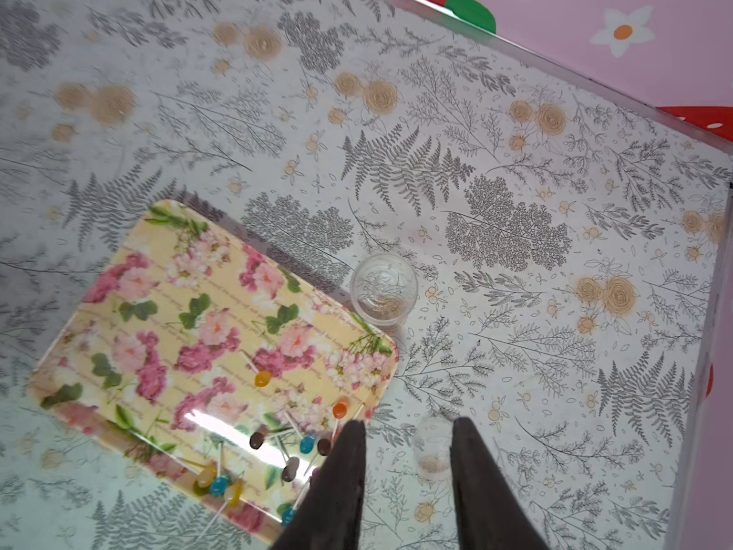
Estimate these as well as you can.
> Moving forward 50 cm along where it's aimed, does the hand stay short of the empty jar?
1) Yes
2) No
2)
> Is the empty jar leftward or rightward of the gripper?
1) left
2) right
1)
